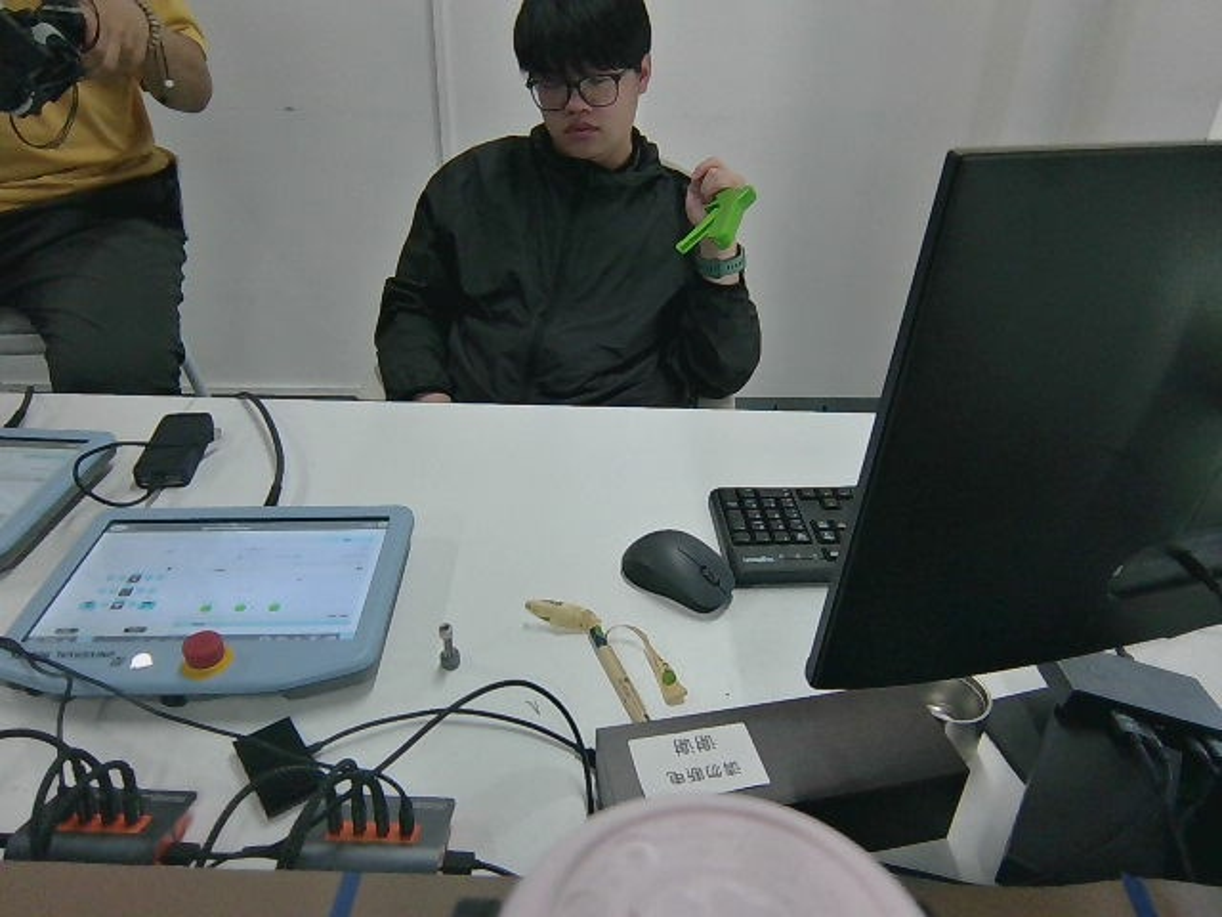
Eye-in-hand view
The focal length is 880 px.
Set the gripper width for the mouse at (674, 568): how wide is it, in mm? 62mm
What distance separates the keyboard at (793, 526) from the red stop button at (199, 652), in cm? 52.7cm
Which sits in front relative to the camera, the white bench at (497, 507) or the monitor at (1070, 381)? the monitor
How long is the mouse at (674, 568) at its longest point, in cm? 10.1cm
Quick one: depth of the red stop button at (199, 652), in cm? 65.3cm
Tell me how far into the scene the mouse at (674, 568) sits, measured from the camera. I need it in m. 0.784m
